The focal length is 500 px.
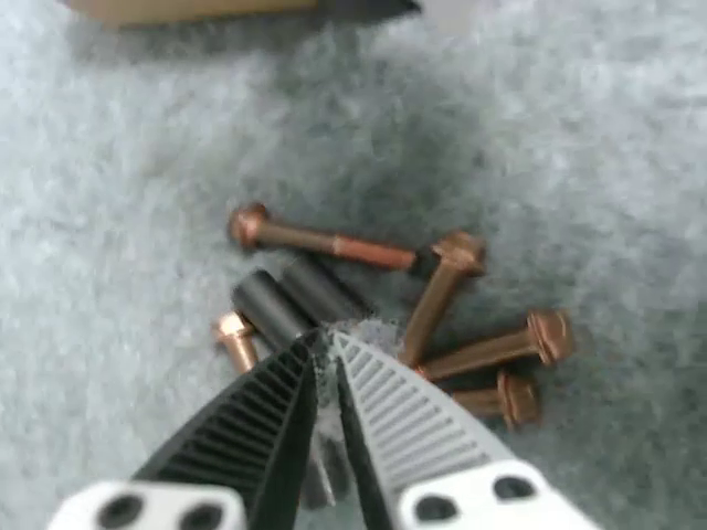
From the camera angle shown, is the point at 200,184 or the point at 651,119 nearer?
the point at 651,119

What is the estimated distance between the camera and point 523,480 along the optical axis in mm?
76

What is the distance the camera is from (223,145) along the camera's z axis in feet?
0.691

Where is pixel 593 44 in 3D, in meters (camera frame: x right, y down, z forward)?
(0.076, -0.070, 0.158)

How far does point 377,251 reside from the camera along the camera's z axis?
172mm

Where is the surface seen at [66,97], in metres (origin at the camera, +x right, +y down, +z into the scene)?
(-0.143, -0.084, 0.249)

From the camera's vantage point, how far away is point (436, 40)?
0.178m

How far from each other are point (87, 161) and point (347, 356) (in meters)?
0.191

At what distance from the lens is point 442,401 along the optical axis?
0.098 metres

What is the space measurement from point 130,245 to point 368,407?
0.168 metres

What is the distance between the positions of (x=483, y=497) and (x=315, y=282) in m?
0.113

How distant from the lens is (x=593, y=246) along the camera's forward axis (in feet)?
0.508

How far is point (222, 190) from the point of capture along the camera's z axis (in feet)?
0.686

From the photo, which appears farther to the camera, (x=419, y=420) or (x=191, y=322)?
(x=191, y=322)

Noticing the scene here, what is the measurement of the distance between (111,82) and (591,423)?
248 millimetres

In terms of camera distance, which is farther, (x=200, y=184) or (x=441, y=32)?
(x=200, y=184)

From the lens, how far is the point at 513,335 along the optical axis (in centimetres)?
15.1

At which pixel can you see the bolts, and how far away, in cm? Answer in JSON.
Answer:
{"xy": [333, 242], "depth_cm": 17.8}
